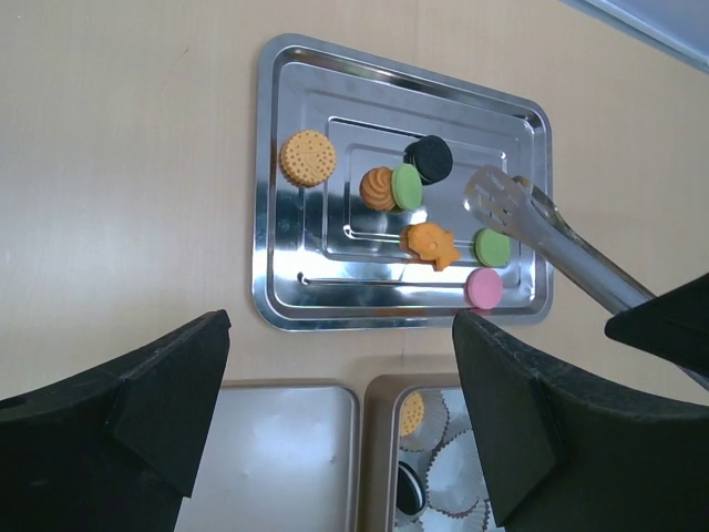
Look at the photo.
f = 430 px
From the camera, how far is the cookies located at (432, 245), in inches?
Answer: I'd estimate 16.7 in.
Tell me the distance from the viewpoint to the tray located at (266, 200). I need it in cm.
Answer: I'd estimate 36.2 cm.
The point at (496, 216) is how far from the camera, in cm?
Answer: 31.9 cm, roughly.
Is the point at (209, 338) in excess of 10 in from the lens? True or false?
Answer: False.
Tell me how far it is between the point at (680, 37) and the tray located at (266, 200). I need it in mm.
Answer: About 715 mm.
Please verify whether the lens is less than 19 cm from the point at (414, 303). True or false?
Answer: False.
